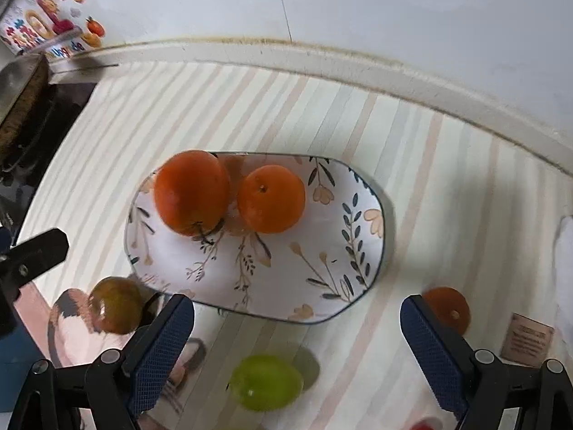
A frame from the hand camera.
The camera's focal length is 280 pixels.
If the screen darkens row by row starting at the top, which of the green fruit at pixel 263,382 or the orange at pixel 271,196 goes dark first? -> the orange
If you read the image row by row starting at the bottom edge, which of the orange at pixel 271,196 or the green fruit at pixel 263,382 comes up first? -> the green fruit
